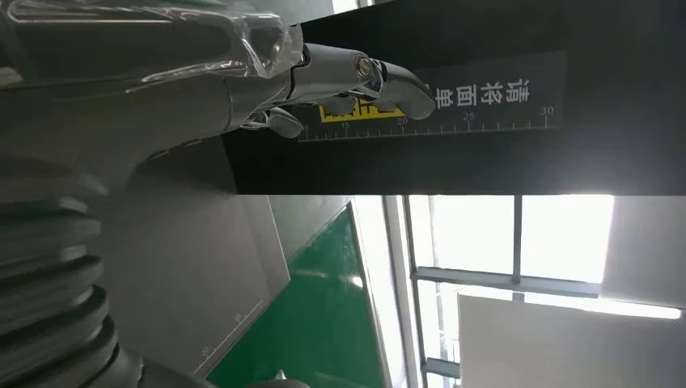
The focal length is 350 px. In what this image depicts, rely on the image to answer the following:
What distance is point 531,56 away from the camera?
7.27 inches

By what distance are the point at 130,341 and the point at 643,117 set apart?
1.045 feet

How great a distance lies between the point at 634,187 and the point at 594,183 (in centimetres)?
1.8

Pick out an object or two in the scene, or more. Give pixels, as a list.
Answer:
- yellow label (340, 113)

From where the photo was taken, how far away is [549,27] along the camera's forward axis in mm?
177

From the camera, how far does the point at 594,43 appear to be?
0.172 m

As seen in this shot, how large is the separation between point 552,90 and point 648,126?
4.8 centimetres

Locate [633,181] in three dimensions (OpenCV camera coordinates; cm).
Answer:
(15.7, -0.5, 18.7)

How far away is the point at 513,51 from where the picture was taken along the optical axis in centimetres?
18.7

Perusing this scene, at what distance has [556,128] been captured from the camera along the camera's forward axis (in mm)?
193

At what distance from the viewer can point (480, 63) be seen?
0.642 feet

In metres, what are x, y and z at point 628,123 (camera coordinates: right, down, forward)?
(0.147, -0.035, 0.179)

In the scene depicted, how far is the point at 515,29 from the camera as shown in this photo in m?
0.183

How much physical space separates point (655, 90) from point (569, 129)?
39 mm

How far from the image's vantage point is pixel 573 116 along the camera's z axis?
188mm
